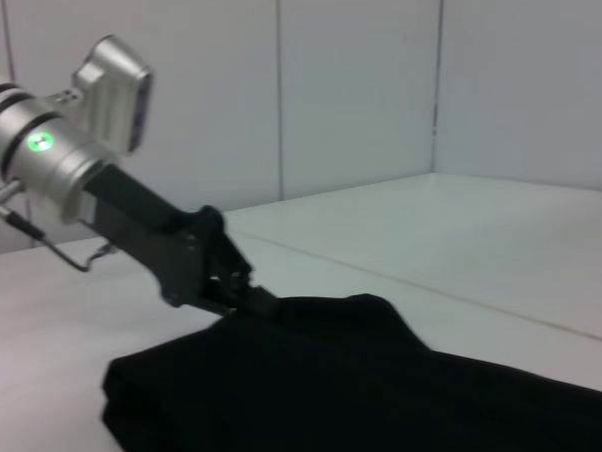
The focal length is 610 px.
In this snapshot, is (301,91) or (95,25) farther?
(301,91)

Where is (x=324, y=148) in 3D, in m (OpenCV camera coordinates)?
(0.042, -0.140, 1.093)

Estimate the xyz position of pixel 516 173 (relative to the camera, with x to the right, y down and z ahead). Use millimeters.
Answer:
(407, -100, 1153)

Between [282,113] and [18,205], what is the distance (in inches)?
17.01

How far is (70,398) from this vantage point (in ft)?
1.32

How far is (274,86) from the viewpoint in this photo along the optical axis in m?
1.00

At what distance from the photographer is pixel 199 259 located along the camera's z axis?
41.2 centimetres

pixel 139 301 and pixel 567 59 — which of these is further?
pixel 567 59

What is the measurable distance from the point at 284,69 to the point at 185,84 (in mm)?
181

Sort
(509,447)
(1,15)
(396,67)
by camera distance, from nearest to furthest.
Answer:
(509,447) < (1,15) < (396,67)

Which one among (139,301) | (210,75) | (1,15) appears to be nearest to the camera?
(139,301)

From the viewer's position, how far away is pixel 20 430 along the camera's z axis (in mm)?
366

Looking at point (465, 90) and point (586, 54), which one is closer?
point (586, 54)

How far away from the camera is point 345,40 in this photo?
1.07 meters

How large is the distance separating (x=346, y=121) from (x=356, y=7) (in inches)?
7.70

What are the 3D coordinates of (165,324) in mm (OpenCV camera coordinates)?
(-114, 84, 517)

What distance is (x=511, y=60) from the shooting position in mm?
1116

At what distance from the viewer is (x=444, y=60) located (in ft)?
3.99

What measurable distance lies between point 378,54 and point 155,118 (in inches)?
17.75

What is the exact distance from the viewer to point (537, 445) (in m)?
0.33

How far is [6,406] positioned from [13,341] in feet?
0.37

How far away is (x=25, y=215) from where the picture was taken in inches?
32.40

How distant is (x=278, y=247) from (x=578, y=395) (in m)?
0.43
